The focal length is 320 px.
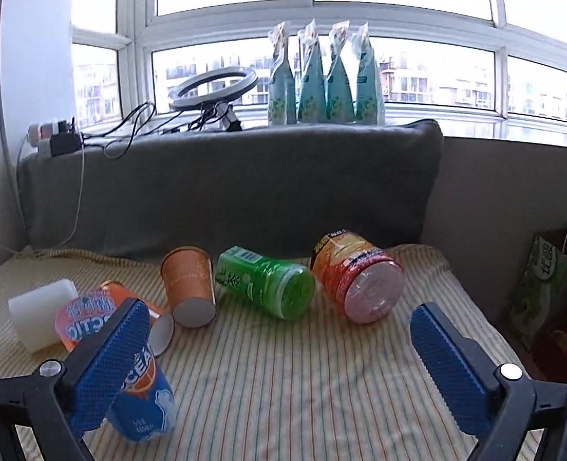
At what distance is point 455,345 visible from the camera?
7.8 centimetres

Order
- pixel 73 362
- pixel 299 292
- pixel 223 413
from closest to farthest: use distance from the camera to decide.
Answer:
pixel 73 362 < pixel 223 413 < pixel 299 292

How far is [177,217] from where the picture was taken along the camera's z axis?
1.730 feet

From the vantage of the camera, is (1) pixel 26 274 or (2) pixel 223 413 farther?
(1) pixel 26 274

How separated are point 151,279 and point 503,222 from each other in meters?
0.65

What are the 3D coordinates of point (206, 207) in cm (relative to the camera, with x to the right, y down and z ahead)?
(-13.0, -3.8, 52.1)

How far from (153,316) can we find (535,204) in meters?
0.70

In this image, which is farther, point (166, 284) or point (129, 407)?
point (166, 284)

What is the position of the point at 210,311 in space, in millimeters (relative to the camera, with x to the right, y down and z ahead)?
(-84, 95, 356)

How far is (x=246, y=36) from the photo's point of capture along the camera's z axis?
1076 mm

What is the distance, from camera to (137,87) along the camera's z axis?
112.5 centimetres

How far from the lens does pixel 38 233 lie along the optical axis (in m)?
0.55

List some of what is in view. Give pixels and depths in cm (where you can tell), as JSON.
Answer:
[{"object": "orange jar", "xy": [357, 283], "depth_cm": 32.0}, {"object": "green bottle", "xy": [266, 281], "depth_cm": 35.2}, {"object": "white cup", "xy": [39, 314], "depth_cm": 28.2}, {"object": "blue cup", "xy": [136, 374]}, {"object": "striped cloth", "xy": [276, 402], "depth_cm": 25.8}]

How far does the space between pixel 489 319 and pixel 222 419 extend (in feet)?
2.19

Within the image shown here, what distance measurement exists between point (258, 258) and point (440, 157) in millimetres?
341

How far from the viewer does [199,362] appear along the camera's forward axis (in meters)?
0.31

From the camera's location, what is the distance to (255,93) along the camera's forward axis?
1123 mm

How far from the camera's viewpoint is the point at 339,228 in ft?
1.75
